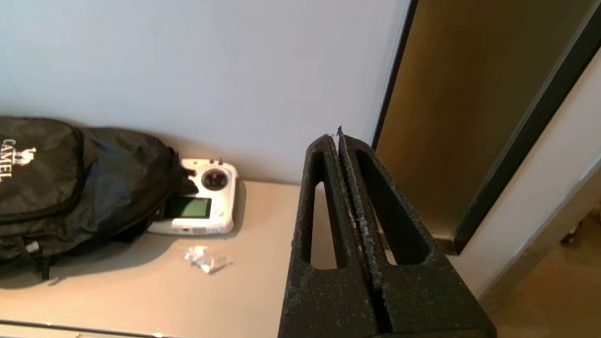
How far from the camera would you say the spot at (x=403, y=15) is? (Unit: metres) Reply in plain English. 0.590 meters.
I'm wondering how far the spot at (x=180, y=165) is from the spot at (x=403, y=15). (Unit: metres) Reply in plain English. Estimated: 0.504 meters.
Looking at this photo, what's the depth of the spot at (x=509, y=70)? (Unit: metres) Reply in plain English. That's 0.680 meters.
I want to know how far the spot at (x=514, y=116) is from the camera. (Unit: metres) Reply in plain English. Around 0.764 meters.
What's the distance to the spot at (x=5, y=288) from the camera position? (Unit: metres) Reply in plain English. It's roughly 0.670 meters from the lens.
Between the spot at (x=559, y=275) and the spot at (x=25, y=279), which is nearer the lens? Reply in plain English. The spot at (x=25, y=279) is closer.
